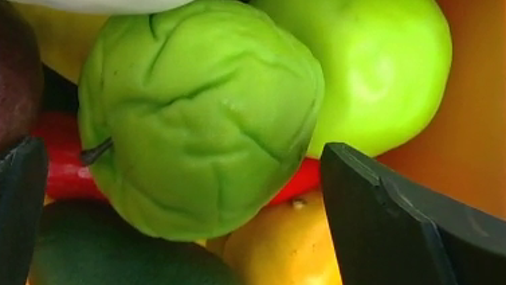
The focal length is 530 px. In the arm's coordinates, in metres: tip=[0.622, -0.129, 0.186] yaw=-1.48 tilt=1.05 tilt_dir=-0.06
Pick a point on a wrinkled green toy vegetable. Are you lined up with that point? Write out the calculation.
Wrinkled green toy vegetable: at (201, 96)
Going straight down, the gripper lands at: (184, 153)
Offset right in the image ≈ -0.002 m
Offset up in the image ≈ 0.012 m
Image right, in the arm's axes = (cos(yaw), sin(yaw)) = (cos(-1.48), sin(-1.48)) = (0.091, -0.996)
Image up, in the arm's axes = (-sin(yaw), cos(yaw)) = (0.996, 0.091)
Move = offset right × image right + offset up × image up = -0.002 × (0.091, -0.996) + 0.012 × (0.996, 0.091) = (0.012, 0.003) m
Goal = tip + move = (0.622, -0.129) + (0.012, 0.003) = (0.634, -0.126) m
Distance to move = √(0.012² + 0.003²) = 0.012 m
Lined up (within 0.02 m)? 0.012 < 0.02, so yes
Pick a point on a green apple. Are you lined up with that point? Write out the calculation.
Green apple: at (377, 38)
Going straight down, the gripper lands at: (184, 153)
Offset right in the image ≈ 0.063 m
Offset up in the image ≈ 0.036 m
Image right, in the arm's axes = (cos(yaw), sin(yaw)) = (cos(-1.48), sin(-1.48)) = (0.091, -0.996)
Image up, in the arm's axes = (-sin(yaw), cos(yaw)) = (0.996, 0.091)
Move = offset right × image right + offset up × image up = 0.063 × (0.091, -0.996) + 0.036 × (0.996, 0.091) = (0.042, -0.059) m
Goal = tip + move = (0.622, -0.129) + (0.042, -0.059) = (0.664, -0.188) m
Distance to move = √(0.042² + (-0.059)²) = 0.072 m
Lined up (within 0.02 m)? 0.072 ≥ 0.02, so no
